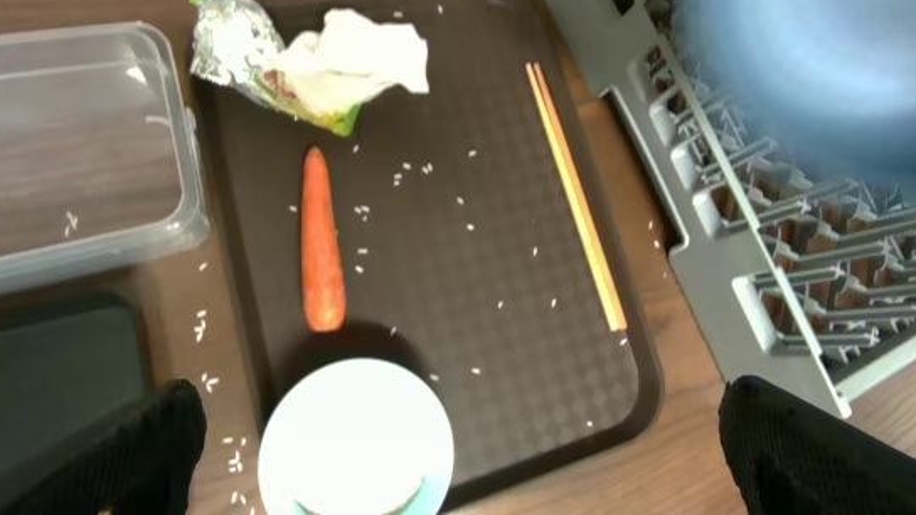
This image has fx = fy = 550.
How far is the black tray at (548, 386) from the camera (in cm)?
43.9
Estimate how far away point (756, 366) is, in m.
0.421
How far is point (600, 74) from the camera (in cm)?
47.5
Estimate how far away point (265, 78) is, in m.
0.403
